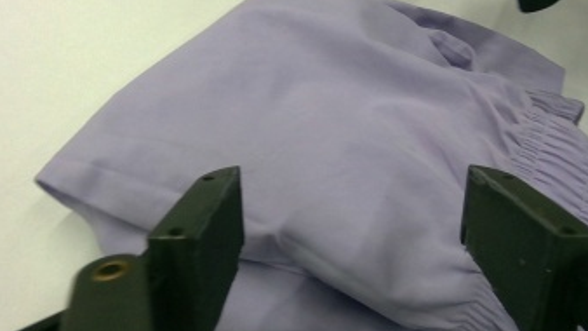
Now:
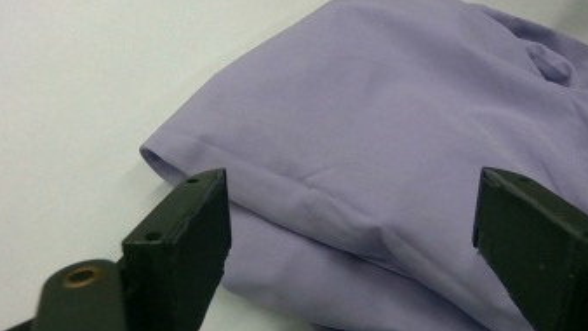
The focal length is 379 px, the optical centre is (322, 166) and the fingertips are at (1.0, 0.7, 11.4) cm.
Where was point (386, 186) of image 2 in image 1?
[283, 191]
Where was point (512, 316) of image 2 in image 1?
[408, 304]
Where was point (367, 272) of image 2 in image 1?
[271, 278]
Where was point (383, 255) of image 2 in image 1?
[283, 259]
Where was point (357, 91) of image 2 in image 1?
[261, 96]
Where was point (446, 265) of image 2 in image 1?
[339, 263]
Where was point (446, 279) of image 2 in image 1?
[340, 276]
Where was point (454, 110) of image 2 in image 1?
[358, 106]
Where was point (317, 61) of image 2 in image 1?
[220, 70]
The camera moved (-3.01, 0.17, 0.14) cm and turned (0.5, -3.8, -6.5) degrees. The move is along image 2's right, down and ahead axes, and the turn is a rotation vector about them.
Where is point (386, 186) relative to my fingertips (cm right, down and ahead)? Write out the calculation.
Same point in image 1: (283, 191)
Lens distortion: small
Corrected for the turn = (283, 191) rotated by (-0.5, 3.8, 6.5) degrees = (305, 191)
Parallax in x = 305 - 386 = -81 px
Pixels from centre = 305 - 322 = -17 px
Depth = (focal length * move right - pixels from centre * move ahead) / parallax = (379 * (-3.01) - (-17) * 0.14) / (-81) = (-1140.79 - (-2.38)) / (-81) = -1138.41 / (-81) = 14.1 cm
Right of the camera = (x - centre x) * depth / focal length = (386 - 322) * 14.1 / 379 = 2.4 cm
Down from the camera = (y - centre y) * depth / focal length = (186 - 166) * 14.1 / 379 = 0.7 cm
Offset = (right, down, depth) - fingertips = (2.4, 0.7, 14.1) - (1.0, 0.7, 11.4) = (1.4, 0.0, 2.7) cm
Between the fingers? no
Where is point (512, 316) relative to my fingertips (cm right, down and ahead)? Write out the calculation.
Same point in image 1: (408, 304)
Lens distortion: small
Corrected for the turn = (408, 304) rotated by (-0.5, 3.8, 6.5) degrees = (418, 320)
Parallax in x = 418 - 512 = -94 px
Pixels from centre = 418 - 322 = 96 px
Depth = (focal length * move right - pixels from centre * move ahead) / parallax = (379 * (-3.01) - 96 * 0.14) / (-94) = (-1140.79 - 13.44) / (-94) = -1154.23 / (-94) = 12.3 cm
Right of the camera = (x - centre x) * depth / focal length = (512 - 322) * 12.3 / 379 = 6.2 cm
Down from the camera = (y - centre y) * depth / focal length = (316 - 166) * 12.3 / 379 = 4.9 cm
Offset = (right, down, depth) - fingertips = (6.2, 4.9, 12.3) - (1.0, 0.7, 11.4) = (5.2, 4.2, 0.9) cm
Between the fingers? no
